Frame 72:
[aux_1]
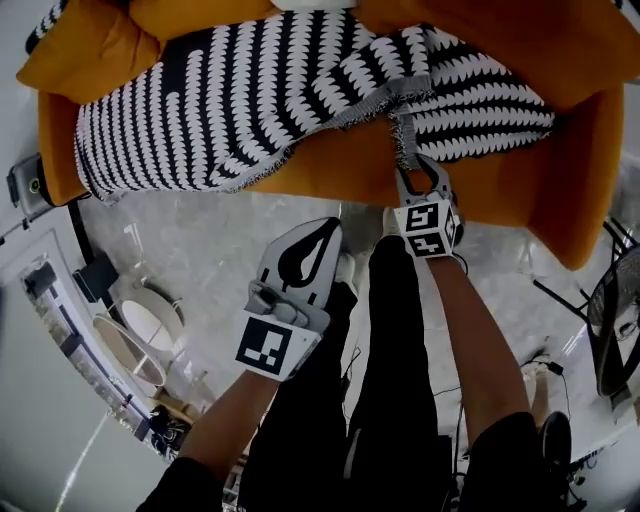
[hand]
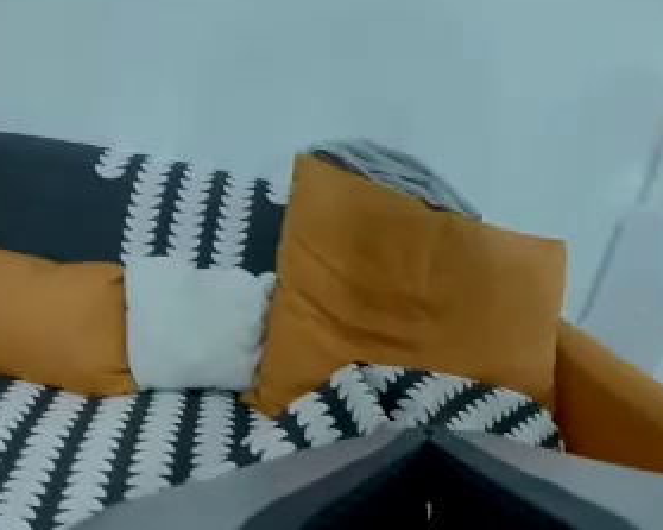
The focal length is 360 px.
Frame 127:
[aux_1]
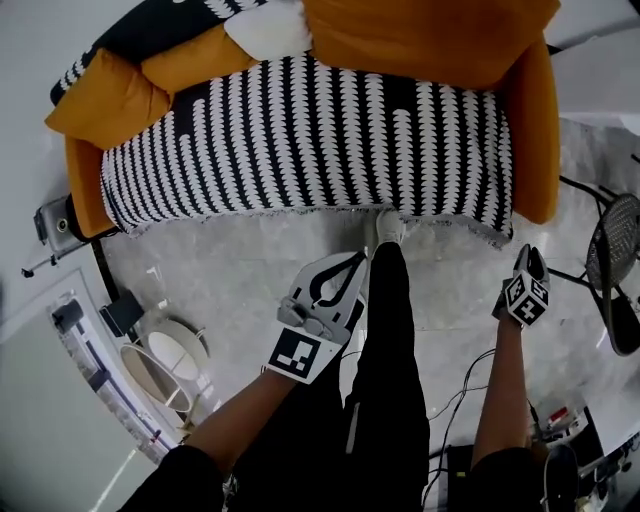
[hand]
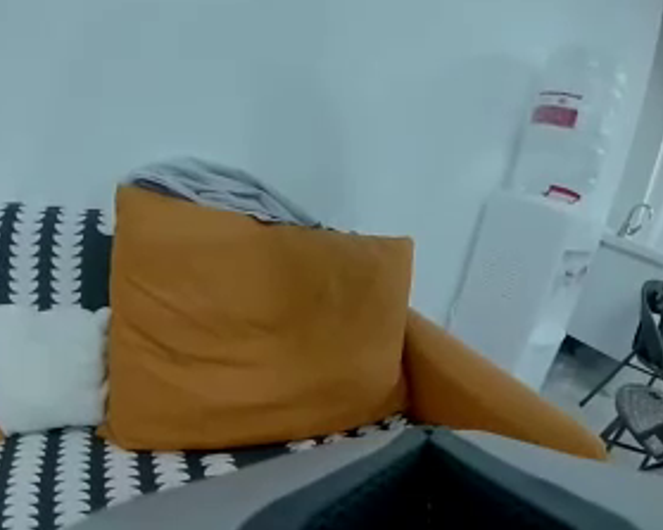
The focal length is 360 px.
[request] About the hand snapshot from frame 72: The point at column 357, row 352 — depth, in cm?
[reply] 47.3
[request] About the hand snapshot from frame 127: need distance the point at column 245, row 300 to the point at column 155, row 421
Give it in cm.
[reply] 21.0
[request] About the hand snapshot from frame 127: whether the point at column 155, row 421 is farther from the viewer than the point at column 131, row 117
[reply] No.
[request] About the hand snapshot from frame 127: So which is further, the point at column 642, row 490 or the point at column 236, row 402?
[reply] point at column 236, row 402
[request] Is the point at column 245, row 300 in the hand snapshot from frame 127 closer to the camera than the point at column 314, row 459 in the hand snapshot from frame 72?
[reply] No.
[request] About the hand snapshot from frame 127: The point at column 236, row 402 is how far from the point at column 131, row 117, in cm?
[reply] 46.9
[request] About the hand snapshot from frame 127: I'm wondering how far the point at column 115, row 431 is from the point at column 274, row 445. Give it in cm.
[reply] 22.8
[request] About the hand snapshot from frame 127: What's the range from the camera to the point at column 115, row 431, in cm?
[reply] 47.2
